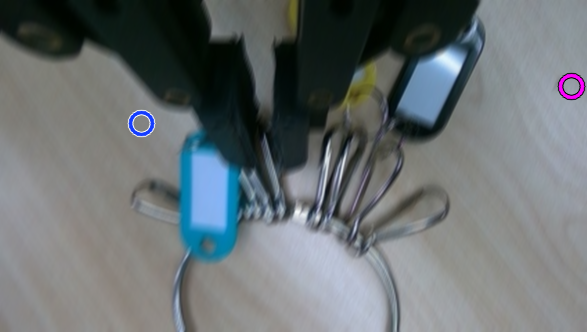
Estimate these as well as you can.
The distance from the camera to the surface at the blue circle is 12.7 cm.
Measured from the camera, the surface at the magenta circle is 10.9 cm away.
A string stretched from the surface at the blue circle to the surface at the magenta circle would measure 16.6 cm.
